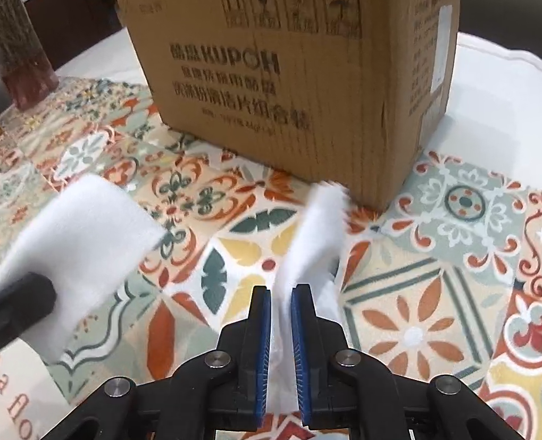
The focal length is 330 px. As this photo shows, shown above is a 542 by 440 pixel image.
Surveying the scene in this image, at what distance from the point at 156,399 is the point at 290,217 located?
0.154 m

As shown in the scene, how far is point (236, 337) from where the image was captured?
0.294ft

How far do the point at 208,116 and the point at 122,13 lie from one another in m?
0.121

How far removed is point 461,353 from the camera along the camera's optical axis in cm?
13.3

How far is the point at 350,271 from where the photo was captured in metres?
0.177

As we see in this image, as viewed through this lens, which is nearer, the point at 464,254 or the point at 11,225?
the point at 464,254

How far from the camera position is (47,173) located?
12.68 inches

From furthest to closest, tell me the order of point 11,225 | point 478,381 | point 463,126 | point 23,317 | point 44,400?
point 11,225
point 463,126
point 44,400
point 478,381
point 23,317

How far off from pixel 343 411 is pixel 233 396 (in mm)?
26

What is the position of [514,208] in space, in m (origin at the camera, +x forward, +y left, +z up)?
(0.177, -0.164, 0.007)

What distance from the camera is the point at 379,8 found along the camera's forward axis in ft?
0.336

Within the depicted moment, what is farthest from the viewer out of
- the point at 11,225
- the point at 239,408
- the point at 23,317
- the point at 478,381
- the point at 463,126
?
the point at 11,225

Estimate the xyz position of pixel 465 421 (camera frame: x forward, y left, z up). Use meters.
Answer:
(0.053, -0.043, -0.045)

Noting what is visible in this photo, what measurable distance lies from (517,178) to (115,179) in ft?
1.106

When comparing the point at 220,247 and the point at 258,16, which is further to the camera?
the point at 220,247

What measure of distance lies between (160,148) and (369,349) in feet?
0.815

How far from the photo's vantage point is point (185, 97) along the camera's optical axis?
0.242 meters

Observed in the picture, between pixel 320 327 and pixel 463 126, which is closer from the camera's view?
pixel 320 327

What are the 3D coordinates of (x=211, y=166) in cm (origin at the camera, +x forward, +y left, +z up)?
(25.9, 4.8, 4.3)

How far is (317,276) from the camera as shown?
151mm

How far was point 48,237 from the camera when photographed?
10.8 cm

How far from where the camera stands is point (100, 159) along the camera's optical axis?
1.008 ft

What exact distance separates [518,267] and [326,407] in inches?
6.23
